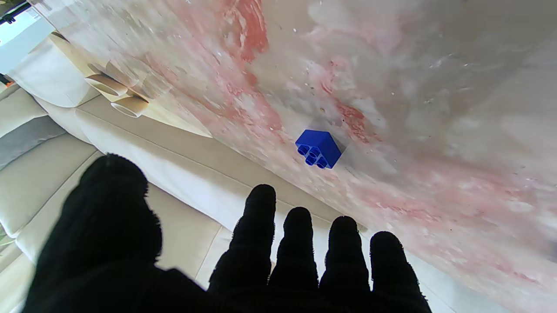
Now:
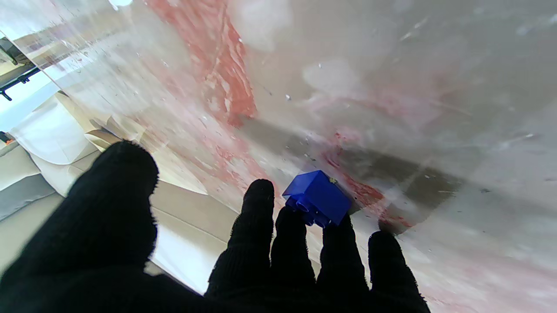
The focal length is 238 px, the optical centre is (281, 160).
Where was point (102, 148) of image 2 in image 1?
[104, 94]
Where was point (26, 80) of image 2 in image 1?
[11, 19]
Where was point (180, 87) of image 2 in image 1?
[199, 23]
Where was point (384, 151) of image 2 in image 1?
[364, 74]
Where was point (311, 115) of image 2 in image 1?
[312, 46]
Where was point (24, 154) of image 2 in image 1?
[27, 96]
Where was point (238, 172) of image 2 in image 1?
[245, 108]
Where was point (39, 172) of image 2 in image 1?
[46, 114]
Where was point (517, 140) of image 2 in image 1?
[445, 58]
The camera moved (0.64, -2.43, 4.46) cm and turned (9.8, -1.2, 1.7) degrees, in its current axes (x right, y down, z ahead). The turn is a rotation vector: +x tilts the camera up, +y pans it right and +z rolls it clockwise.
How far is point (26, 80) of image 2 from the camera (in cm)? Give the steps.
In image 1: (11, 19)
Lens distortion: too large to triangulate
Estimated depth ≈ 106.9 cm
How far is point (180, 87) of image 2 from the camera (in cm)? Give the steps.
In image 1: (199, 23)
Lens distortion: small
Corrected for the turn = (199, 23) rotated by (-9.8, 1.2, -1.7) degrees = (207, 76)
Parallax in x = 207 − 180 = 27 px
Pixels from centre = 207 − 281 = -74 px
Depth = (focal length × move right − pixels from centre × move ahead) ÷ parallax = (238 × 0.64 − (-74) × 4.46) ÷ 27 = (152.32 − (-330.04)) ÷ 27 = 482.36 ÷ 27 = 17.9 cm
